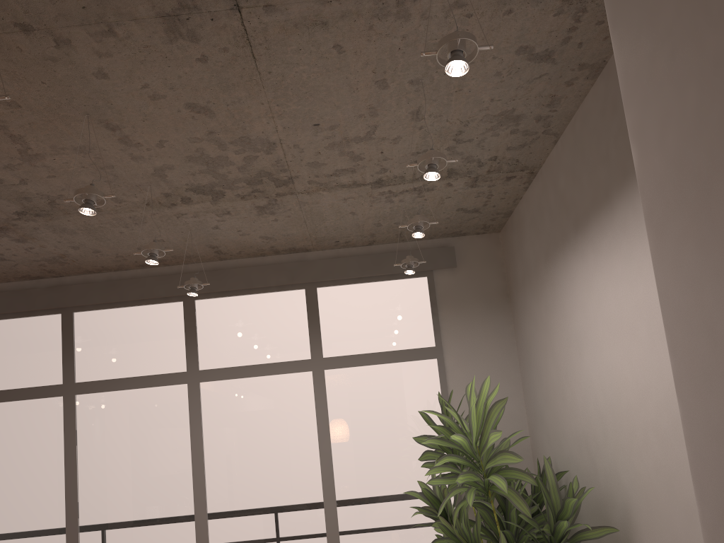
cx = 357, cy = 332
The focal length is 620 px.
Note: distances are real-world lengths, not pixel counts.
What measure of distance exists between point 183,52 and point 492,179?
2.26m

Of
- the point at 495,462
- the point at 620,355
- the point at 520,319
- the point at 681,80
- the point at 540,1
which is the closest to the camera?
the point at 681,80

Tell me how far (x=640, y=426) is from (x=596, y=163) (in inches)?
51.0

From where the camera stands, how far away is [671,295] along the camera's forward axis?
106 cm

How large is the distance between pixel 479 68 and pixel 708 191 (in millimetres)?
2116

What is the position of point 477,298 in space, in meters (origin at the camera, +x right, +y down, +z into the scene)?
(0.99, -0.28, 5.15)

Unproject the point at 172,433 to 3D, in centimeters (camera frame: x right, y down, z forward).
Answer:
(-149, 82, 502)

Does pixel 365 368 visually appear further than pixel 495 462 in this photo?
Yes

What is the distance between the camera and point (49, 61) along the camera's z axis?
245 centimetres

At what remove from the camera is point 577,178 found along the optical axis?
11.0ft

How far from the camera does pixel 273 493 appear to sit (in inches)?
194

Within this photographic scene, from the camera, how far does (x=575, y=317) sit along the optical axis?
3.61 meters

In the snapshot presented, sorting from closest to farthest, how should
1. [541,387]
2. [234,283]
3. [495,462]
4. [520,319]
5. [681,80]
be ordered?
[681,80] < [495,462] < [541,387] < [520,319] < [234,283]

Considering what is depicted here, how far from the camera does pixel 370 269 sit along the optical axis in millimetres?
5157

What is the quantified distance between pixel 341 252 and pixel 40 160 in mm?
2520

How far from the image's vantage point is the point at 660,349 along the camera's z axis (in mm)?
2622

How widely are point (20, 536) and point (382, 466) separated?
9.52 ft

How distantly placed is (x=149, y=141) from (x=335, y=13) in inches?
50.6

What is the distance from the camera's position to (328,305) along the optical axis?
5.16 m

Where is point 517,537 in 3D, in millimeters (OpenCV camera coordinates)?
(954, 1224, 3716)

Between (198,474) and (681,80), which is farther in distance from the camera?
(198,474)

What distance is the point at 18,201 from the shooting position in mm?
3703

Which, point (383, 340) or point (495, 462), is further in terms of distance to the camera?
point (383, 340)
